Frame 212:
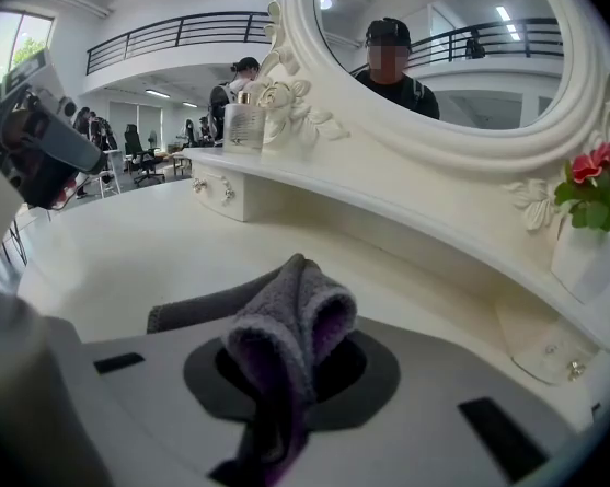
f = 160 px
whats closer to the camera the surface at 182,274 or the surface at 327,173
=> the surface at 182,274
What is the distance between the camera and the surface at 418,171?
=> 176 millimeters
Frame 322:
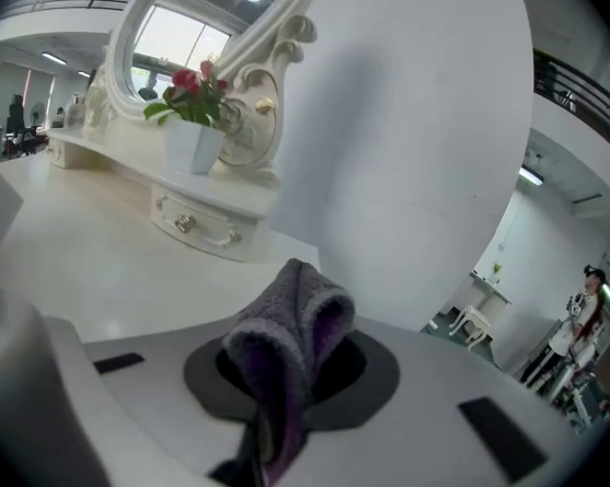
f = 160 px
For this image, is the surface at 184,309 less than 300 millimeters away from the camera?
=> yes
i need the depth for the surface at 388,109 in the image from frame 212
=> 154 millimeters
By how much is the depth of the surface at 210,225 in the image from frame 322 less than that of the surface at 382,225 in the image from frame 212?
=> 41 millimeters
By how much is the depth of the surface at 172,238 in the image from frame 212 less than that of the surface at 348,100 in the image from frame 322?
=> 218 millimeters
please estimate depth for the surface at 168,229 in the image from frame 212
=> 181 millimeters
